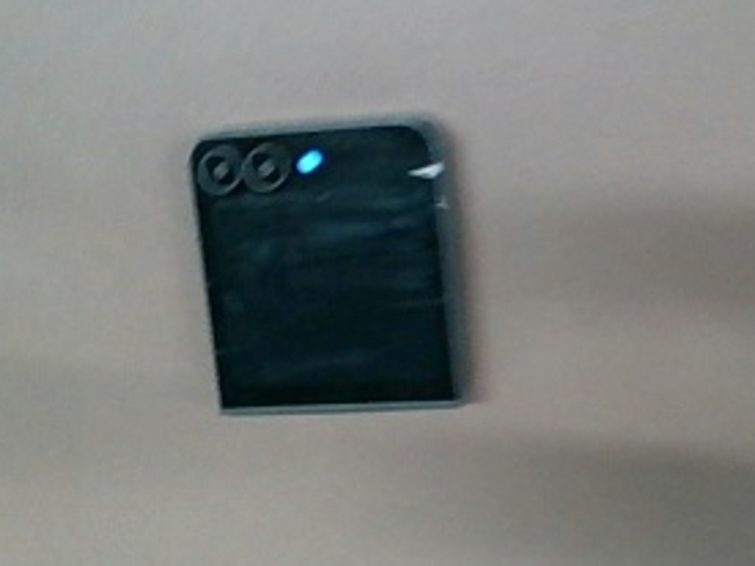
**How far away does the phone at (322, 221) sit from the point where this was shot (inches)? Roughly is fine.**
~12 inches

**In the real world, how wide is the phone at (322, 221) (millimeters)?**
~74 millimeters

